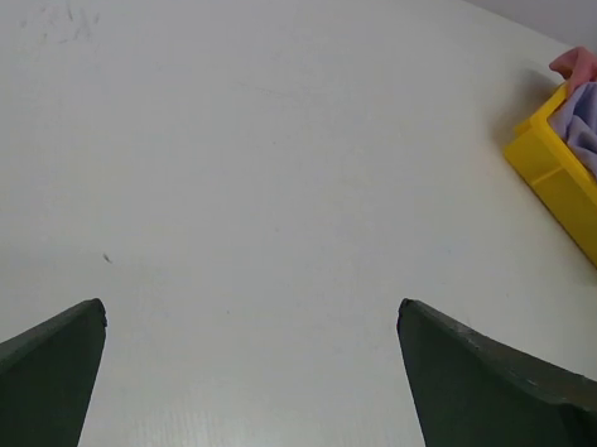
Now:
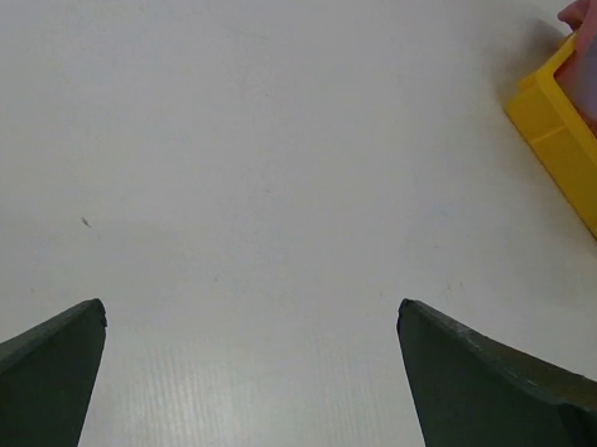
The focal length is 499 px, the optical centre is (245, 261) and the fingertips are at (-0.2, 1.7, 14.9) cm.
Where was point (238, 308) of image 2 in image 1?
[249, 340]
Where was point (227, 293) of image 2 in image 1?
[238, 325]
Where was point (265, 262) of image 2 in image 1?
[275, 296]
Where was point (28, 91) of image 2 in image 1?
[55, 141]
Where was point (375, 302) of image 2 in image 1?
[382, 336]
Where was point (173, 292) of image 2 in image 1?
[185, 323]
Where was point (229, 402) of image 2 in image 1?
[242, 431]
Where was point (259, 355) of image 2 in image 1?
[270, 385]
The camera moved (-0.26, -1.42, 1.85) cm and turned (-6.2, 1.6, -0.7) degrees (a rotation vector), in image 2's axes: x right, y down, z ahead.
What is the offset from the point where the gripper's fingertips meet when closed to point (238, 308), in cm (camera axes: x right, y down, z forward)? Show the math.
Same point in image 1: (249, 340)
Lens distortion: small
With the camera's turn undone = (249, 340) rotated by (6.2, -1.6, 0.7) degrees = (234, 285)
Disparity in y = 285 - 308 = -23 px
Pixels from centre = 285 - 261 = 24 px
Depth = (focal length * move down - pixels from centre * move ahead) / disparity = (499 * (-1.42) - 24 * 1.85) / (-23) = (-708.58 - 44.4) / (-23) = -752.98 / (-23) = 32.7 cm
Right of the camera = (x - centre x) * depth / focal length = (238 - 245) * 32.7 / 499 = -0.5 cm
Down from the camera = (y - centre y) * depth / focal length = (308 - 261) * 32.7 / 499 = 3.1 cm
Offset = (right, down, depth) - fingertips = (-0.5, 3.1, 32.7) - (-0.2, 1.7, 14.9) = (-0.3, 1.4, 17.8) cm
Between the fingers? no
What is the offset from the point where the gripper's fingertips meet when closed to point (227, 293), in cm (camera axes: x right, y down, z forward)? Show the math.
Same point in image 1: (238, 325)
Lens distortion: small
With the camera's turn undone = (238, 325) rotated by (6.2, -1.6, 0.7) degrees = (224, 271)
Disparity in y = 271 - 293 = -22 px
Pixels from centre = 271 - 261 = 10 px
Depth = (focal length * move down - pixels from centre * move ahead) / disparity = (499 * (-1.42) - 10 * 1.85) / (-22) = (-708.58 - 18.5) / (-22) = -727.08 / (-22) = 33.0 cm
Right of the camera = (x - centre x) * depth / focal length = (227 - 245) * 33.0 / 499 = -1.2 cm
Down from the camera = (y - centre y) * depth / focal length = (293 - 261) * 33.0 / 499 = 2.1 cm
Offset = (right, down, depth) - fingertips = (-1.2, 2.1, 33.0) - (-0.2, 1.7, 14.9) = (-1.0, 0.4, 18.1) cm
Between the fingers? no
